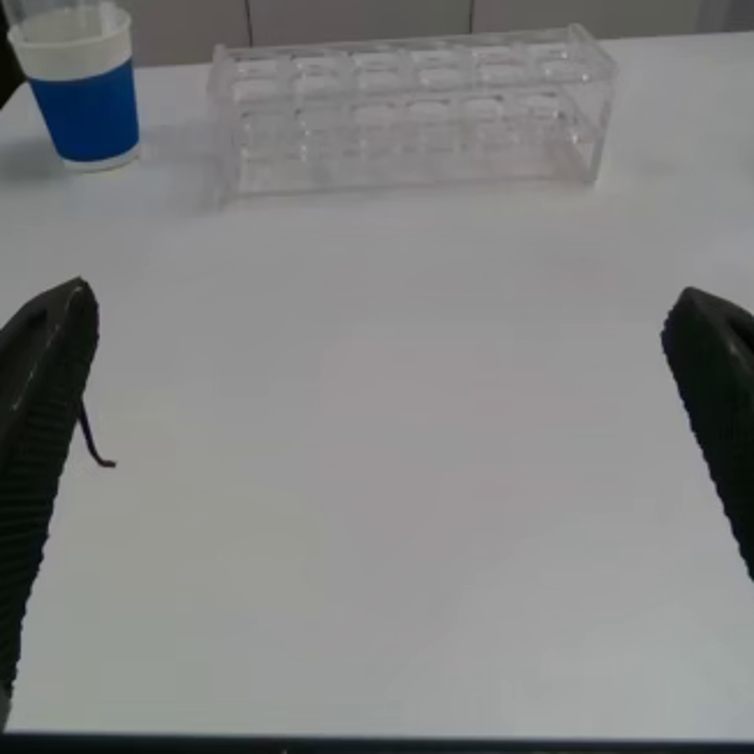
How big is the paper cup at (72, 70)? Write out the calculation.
Actual size: about 10.4 cm
Edge pixels: (67, 9), (82, 170)
Apparent size = sqrt((82 - 67)^2 + (170 - 9)^2) = 162 px
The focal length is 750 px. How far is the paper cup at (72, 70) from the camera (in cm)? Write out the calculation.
Depth = focal length * actual size / apparent size = 750 * 10.4 / 162 = 48.1 cm
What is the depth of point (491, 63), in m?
0.467
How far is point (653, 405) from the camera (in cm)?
32.5
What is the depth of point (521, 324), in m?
0.371
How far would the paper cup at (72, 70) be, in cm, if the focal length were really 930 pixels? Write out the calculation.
Depth = focal length * actual size / apparent size = 930 * 10.4 / 162 = 59.7 cm
